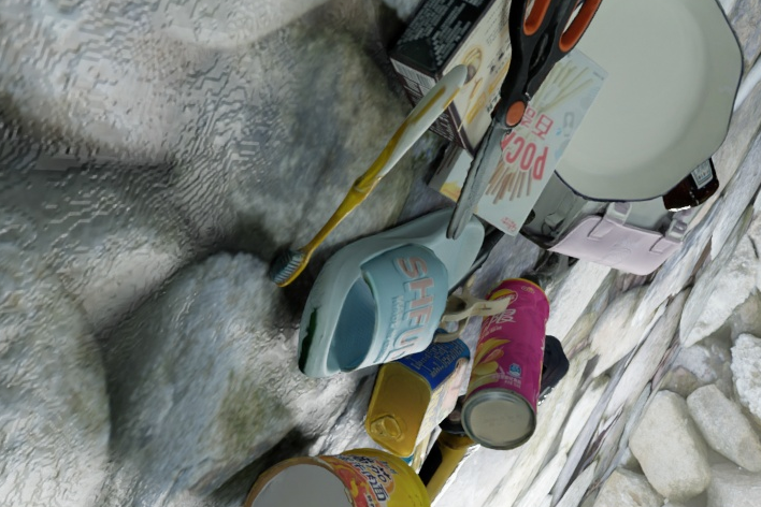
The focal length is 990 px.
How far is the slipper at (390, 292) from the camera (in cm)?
77.1
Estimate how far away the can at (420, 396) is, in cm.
94.0
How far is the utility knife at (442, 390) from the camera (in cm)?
102.1
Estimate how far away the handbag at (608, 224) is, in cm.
105.2
